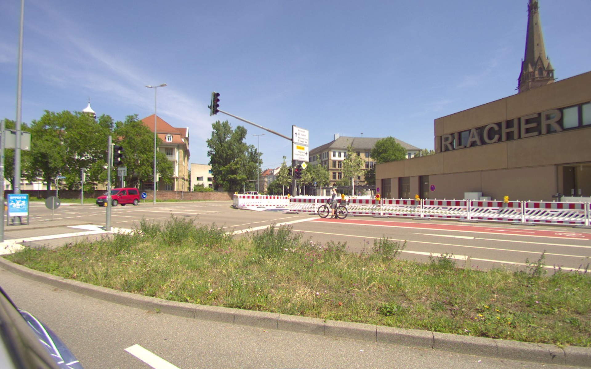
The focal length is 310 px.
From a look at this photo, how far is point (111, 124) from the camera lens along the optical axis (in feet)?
227

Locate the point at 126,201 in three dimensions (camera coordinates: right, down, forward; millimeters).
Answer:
(-16442, 1796, 30786)

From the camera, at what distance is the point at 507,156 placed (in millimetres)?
20297

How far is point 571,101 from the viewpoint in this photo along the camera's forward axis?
55.4 ft

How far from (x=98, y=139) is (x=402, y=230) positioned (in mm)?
71293

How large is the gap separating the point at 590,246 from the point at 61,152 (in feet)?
218

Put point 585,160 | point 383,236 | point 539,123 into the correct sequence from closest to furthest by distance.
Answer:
point 383,236, point 585,160, point 539,123

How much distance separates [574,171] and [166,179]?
71.5m

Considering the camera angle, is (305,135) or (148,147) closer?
(305,135)

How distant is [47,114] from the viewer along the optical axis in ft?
211

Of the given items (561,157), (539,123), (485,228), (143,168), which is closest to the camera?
(485,228)

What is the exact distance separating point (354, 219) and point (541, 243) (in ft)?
28.1

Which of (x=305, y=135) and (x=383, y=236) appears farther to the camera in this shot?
(x=305, y=135)

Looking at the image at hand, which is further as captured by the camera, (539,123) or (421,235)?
(539,123)

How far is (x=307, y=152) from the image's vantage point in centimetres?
2315

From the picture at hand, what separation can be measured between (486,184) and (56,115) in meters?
77.8

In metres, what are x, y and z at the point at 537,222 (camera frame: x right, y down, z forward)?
(10.94, 1.70, 13.63)

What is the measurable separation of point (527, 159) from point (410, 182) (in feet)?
35.7

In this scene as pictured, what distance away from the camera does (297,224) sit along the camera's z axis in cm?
1376

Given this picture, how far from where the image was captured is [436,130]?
86.3 feet

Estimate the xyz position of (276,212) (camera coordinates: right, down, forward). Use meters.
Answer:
(-1.10, 2.15, 23.87)

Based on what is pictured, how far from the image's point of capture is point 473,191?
22.7 m

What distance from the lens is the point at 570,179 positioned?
18048 millimetres
